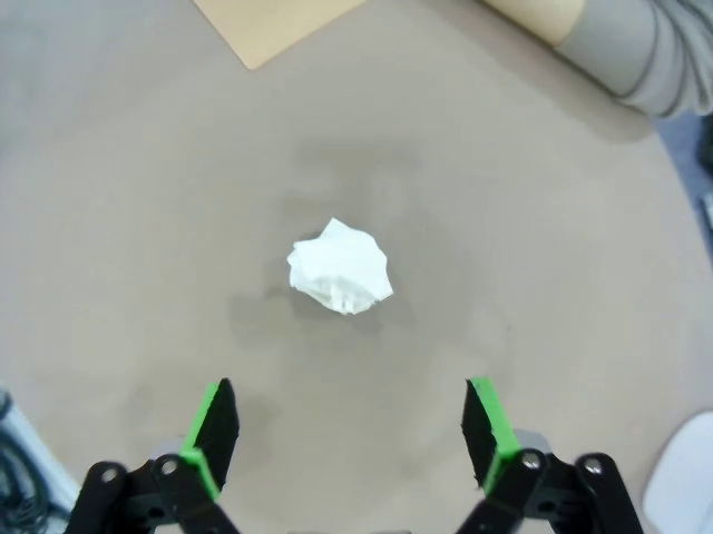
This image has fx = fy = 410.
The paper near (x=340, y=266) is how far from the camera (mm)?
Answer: 228
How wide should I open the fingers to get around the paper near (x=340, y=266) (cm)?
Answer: 4.9
